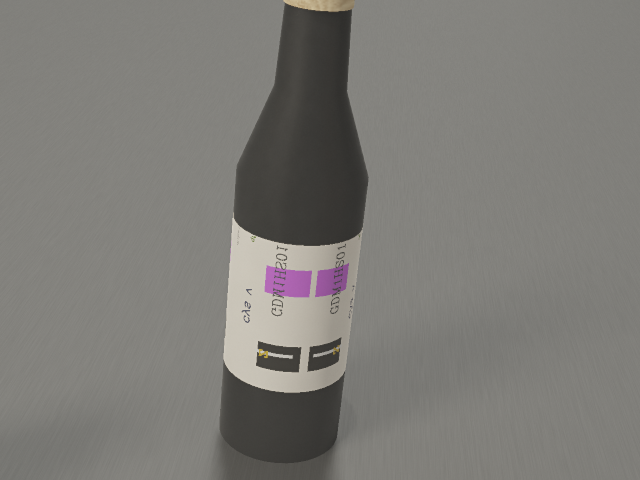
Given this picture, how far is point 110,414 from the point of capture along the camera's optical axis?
521mm

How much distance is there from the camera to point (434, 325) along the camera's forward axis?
640 millimetres

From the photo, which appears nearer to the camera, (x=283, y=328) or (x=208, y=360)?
(x=283, y=328)

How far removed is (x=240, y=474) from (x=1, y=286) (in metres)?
0.229

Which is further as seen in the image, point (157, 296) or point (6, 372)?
point (157, 296)

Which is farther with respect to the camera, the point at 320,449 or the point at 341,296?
the point at 320,449

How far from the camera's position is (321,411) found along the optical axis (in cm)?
49.4

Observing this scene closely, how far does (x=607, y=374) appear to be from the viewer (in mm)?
606

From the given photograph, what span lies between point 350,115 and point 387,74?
743 millimetres

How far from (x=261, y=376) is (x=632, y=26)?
1.269 m

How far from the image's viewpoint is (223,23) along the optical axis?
1.335 metres

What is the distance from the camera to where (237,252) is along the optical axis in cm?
46.9

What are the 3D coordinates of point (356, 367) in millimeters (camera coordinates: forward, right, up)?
(586, 21, -72)

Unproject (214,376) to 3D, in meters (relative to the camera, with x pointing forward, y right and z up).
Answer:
(0.563, -0.057, -0.074)

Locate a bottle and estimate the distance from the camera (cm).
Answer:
[295, 247], 45.1 cm

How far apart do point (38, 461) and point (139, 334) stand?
0.418 ft

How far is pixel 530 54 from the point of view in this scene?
1.341 m

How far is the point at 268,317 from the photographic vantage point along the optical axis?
46.7 cm
